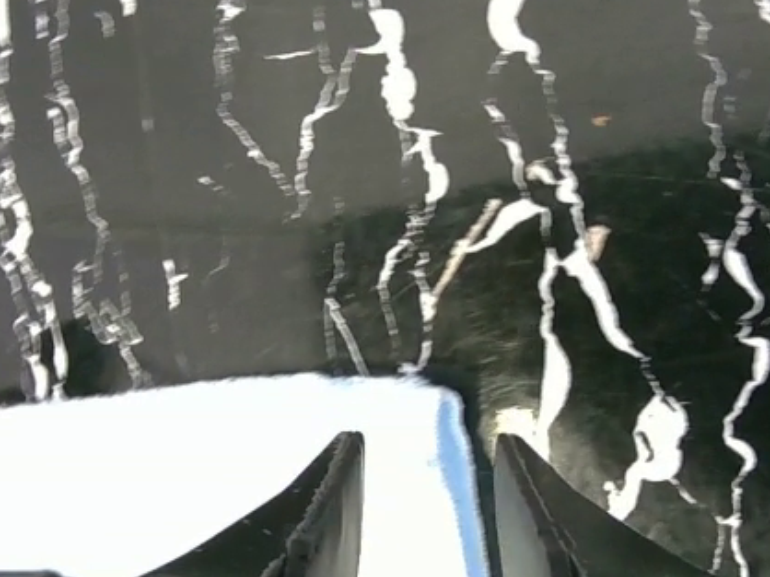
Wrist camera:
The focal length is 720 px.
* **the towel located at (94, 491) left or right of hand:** left
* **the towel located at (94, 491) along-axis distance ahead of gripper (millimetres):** 51
